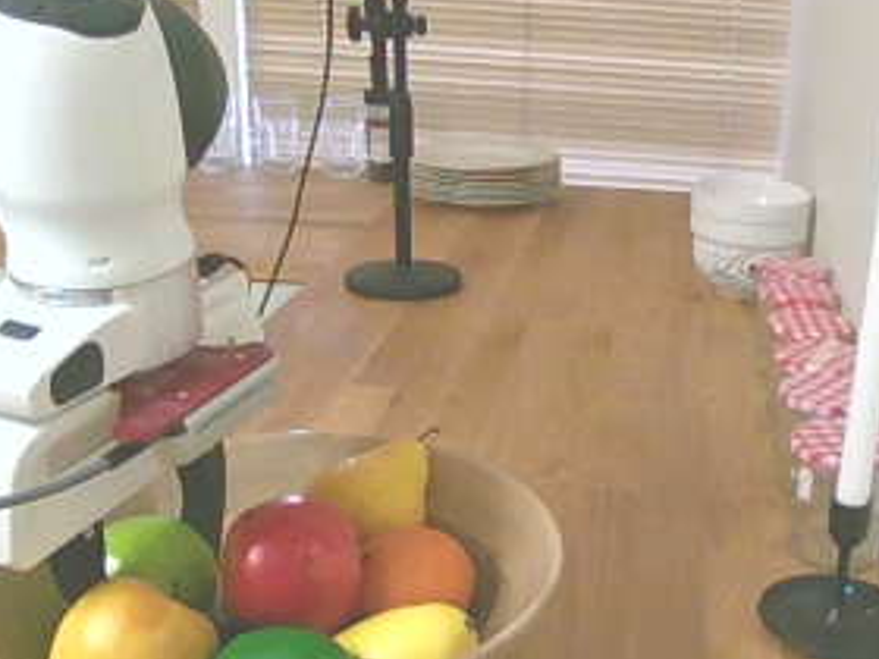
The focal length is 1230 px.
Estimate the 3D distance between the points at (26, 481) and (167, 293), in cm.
10.7
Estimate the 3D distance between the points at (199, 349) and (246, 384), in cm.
4.7
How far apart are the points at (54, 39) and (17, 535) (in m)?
0.226
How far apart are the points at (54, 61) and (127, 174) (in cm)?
5.7
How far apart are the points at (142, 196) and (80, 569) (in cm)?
19.9
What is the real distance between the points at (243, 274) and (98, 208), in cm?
15.4
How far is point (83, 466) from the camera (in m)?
0.600
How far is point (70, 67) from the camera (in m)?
0.528
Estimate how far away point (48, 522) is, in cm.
58.7
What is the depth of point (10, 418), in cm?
55.3
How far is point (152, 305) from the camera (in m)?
0.586
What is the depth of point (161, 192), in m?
0.576
